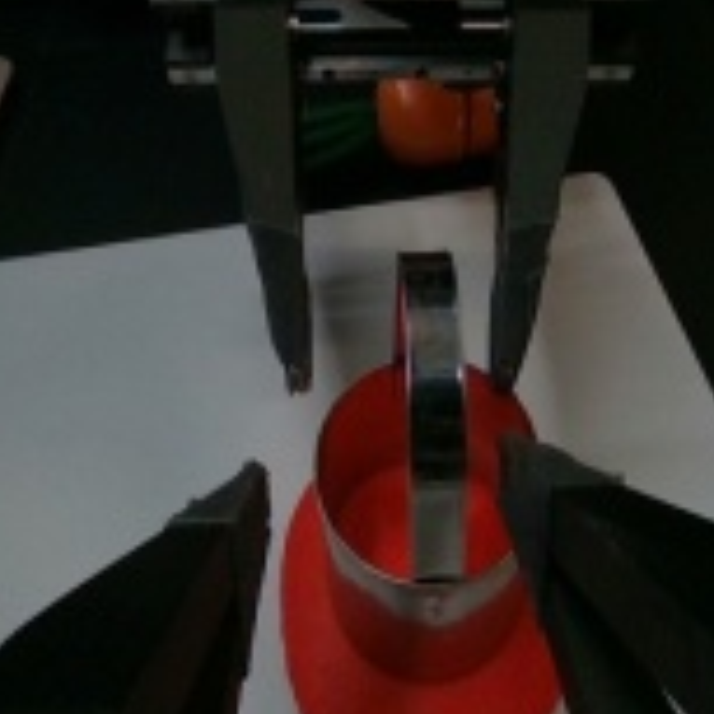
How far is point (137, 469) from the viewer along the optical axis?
0.768 ft

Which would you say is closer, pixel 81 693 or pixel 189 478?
pixel 81 693

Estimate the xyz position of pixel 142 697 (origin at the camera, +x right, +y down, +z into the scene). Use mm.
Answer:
(-22, 27, 76)

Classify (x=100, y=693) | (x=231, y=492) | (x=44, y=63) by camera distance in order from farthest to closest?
1. (x=44, y=63)
2. (x=231, y=492)
3. (x=100, y=693)

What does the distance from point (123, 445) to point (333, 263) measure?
0.095m

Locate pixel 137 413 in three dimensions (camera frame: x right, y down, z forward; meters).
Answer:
(-0.074, 0.014, 0.248)

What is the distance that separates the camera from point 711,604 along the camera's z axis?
0.081m

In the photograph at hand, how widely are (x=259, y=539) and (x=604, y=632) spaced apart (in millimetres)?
62

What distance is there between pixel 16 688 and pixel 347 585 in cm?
10.2

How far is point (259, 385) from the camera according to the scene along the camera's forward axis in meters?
0.252

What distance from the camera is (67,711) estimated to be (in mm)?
73

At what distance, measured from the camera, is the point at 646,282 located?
26.7 cm

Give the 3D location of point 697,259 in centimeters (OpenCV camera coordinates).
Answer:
(12.9, -2.8, 27.3)

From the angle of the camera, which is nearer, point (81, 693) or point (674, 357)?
point (81, 693)

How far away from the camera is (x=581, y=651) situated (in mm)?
116

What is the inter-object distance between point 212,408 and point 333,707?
9.7cm

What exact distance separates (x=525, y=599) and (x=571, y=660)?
0.071 meters

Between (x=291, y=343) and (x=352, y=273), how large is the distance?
0.074m

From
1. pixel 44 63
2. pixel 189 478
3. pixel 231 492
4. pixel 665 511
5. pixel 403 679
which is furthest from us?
pixel 44 63

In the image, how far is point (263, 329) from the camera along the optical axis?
0.267 metres

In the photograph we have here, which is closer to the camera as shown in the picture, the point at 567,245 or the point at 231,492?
the point at 231,492

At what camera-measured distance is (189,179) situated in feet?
1.079

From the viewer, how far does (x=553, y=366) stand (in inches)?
9.68
